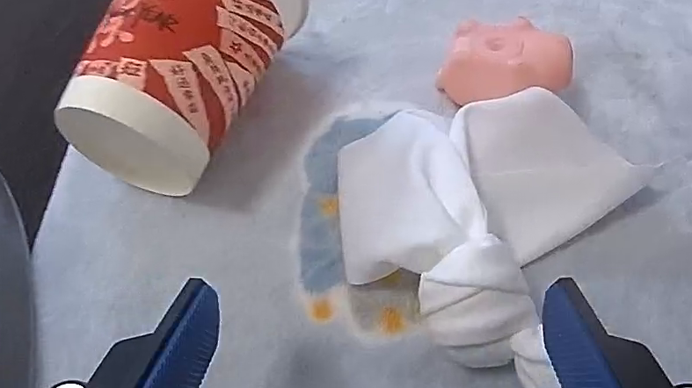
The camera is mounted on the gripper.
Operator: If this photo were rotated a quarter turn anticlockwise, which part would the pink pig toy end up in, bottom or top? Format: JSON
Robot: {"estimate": "top"}
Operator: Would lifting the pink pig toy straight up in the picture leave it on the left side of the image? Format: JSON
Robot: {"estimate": "no"}
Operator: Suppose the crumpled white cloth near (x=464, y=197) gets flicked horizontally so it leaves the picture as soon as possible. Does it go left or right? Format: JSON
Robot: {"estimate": "right"}
